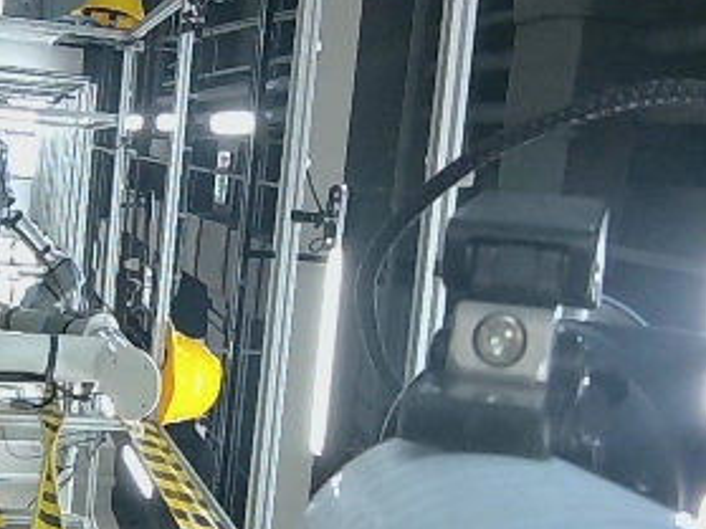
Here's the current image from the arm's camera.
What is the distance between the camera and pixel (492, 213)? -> The depth is 22.3 centimeters.
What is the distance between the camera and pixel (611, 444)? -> The depth is 27.4 centimeters.
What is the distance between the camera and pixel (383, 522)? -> The depth is 15.1 centimeters.
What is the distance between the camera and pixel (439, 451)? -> The depth is 17.0 centimeters.
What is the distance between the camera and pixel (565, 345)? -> The depth is 20.9 centimeters.
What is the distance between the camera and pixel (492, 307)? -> The depth is 20.4 centimeters.
